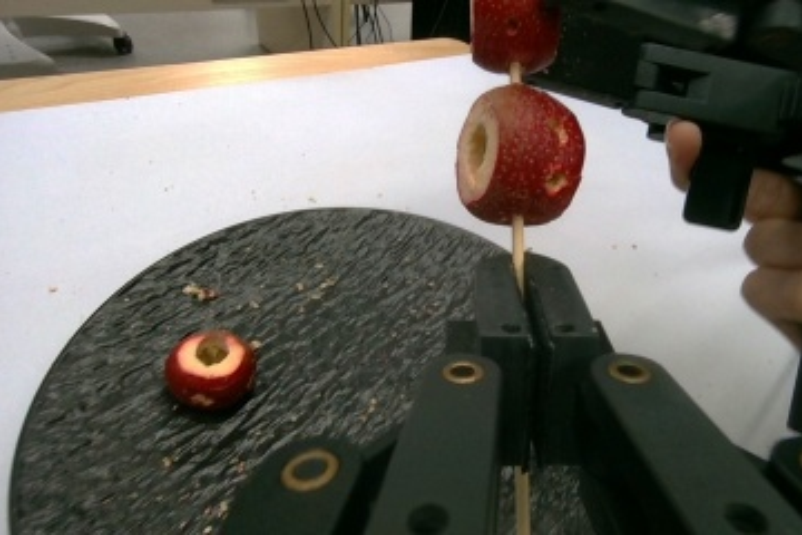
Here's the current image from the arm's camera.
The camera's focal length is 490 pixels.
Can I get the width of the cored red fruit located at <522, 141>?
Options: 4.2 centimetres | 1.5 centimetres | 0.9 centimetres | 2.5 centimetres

2.5 centimetres

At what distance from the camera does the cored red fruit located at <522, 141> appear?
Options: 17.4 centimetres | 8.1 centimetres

8.1 centimetres

